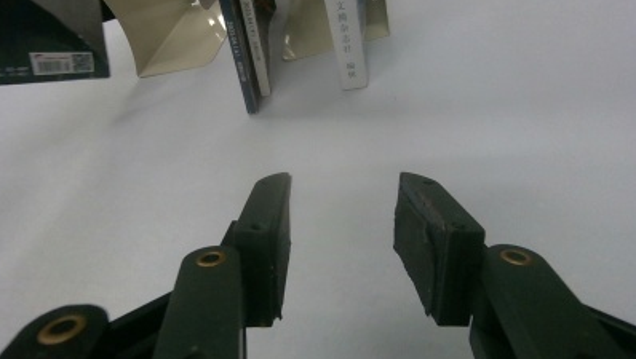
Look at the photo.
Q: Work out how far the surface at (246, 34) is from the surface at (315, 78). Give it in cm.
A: 5.6
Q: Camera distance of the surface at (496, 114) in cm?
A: 18.2
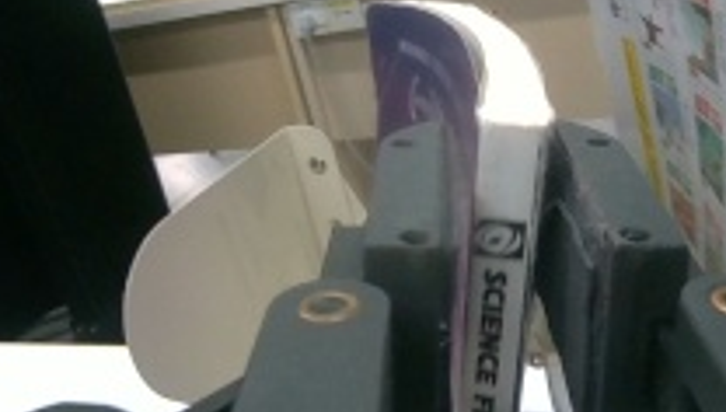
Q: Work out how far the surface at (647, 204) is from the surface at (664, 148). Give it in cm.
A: 18.6
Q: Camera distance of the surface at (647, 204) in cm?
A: 7.9
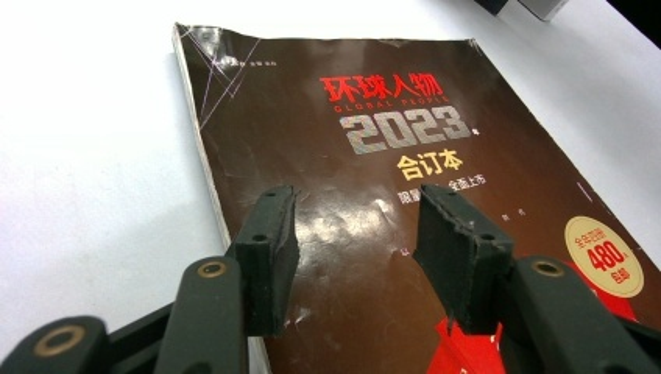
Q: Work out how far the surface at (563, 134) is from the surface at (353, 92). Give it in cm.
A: 15.8
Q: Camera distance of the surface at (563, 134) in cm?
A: 23.2
